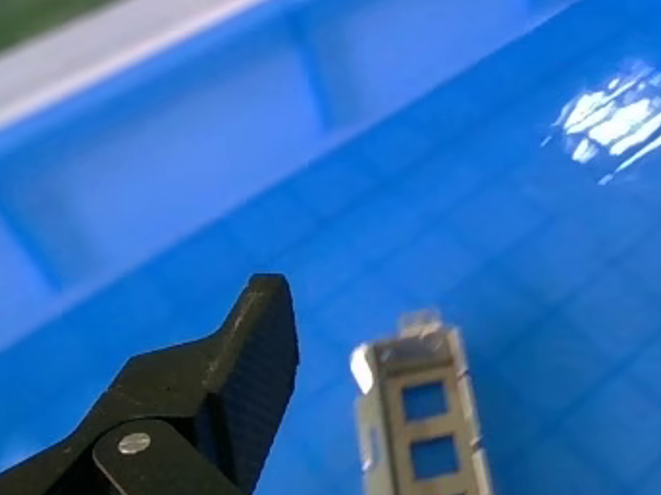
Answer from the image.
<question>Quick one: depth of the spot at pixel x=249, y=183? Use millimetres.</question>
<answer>365 mm.</answer>
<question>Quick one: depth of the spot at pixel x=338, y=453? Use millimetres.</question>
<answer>282 mm.</answer>
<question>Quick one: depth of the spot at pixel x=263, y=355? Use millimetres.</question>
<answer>141 mm.</answer>
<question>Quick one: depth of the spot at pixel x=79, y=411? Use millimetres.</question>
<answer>313 mm.</answer>
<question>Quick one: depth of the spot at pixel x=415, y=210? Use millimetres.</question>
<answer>346 mm.</answer>
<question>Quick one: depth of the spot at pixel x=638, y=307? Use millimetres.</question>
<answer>292 mm.</answer>
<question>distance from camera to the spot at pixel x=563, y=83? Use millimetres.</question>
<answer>382 mm.</answer>
